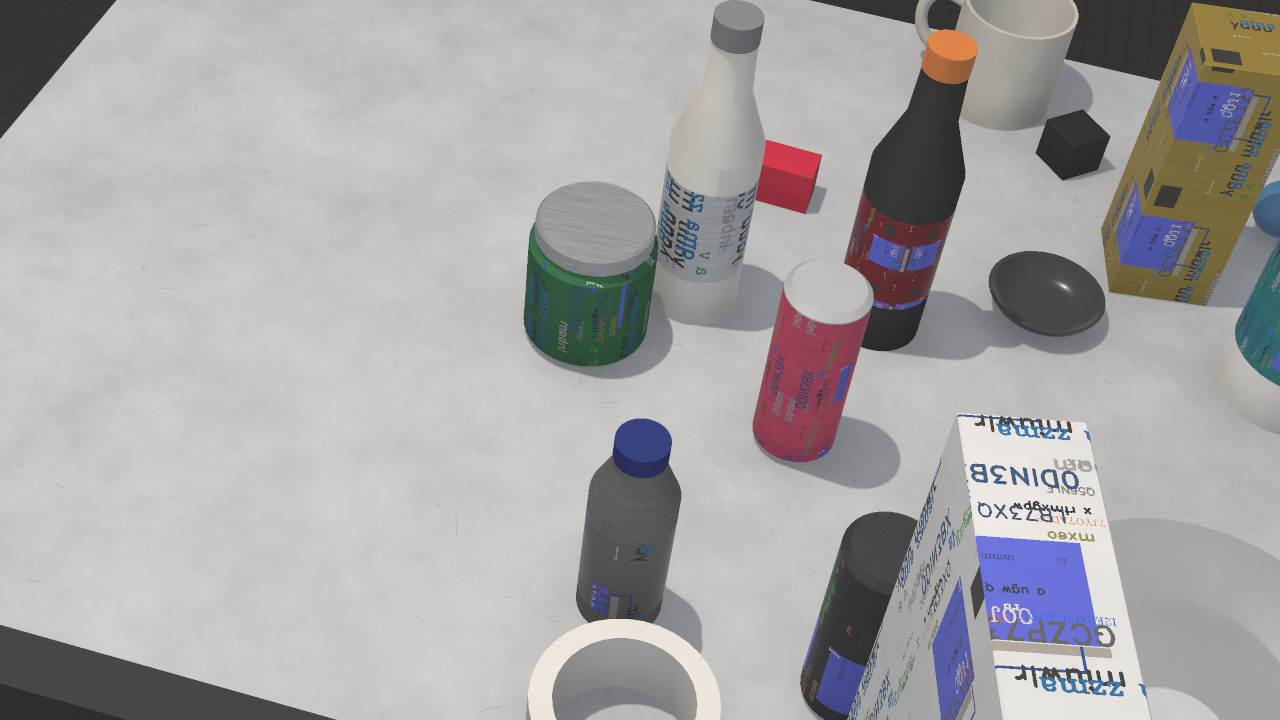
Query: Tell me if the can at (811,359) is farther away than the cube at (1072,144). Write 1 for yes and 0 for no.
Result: 0
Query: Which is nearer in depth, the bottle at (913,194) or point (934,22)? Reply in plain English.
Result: Of the bottle at (913,194) and point (934,22), the shallower in depth is the bottle at (913,194).
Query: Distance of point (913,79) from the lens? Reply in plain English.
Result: Seen from the camera, point (913,79) lies at a depth of 135.2 cm.
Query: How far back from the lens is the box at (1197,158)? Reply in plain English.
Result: The distance from the camera to the box at (1197,158) is 110.9 cm.
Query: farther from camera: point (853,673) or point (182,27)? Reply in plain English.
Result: Measured from the camera, the farther of point (853,673) and point (182,27) is point (182,27).
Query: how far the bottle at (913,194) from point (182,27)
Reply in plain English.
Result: A straight line from the bottle at (913,194) to point (182,27) would be 60.6 cm long.
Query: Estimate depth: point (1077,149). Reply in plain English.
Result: From the viewpoint of this photo, point (1077,149) is 126.2 cm away.
